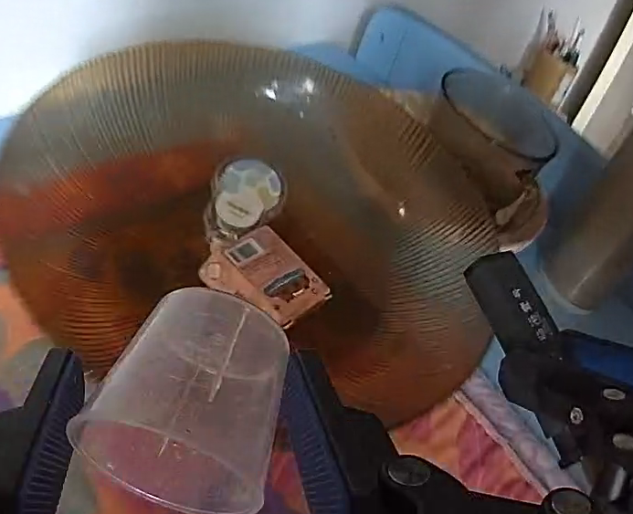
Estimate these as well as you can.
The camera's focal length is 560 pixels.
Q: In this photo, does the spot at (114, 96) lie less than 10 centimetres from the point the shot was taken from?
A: no
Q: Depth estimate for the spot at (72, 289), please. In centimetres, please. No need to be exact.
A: 25 centimetres
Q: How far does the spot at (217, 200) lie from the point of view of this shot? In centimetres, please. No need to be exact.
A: 33 centimetres
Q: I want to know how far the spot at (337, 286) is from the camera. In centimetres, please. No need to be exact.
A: 35 centimetres
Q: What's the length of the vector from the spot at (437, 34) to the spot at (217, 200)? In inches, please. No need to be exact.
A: 12 inches
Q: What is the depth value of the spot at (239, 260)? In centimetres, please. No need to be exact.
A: 31 centimetres
